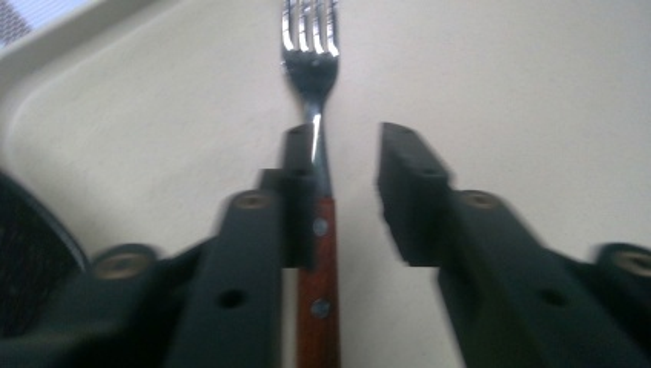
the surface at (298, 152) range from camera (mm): 96
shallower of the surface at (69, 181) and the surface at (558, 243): surface at (69, 181)
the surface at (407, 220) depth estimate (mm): 85
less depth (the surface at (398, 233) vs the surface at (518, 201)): surface at (398, 233)
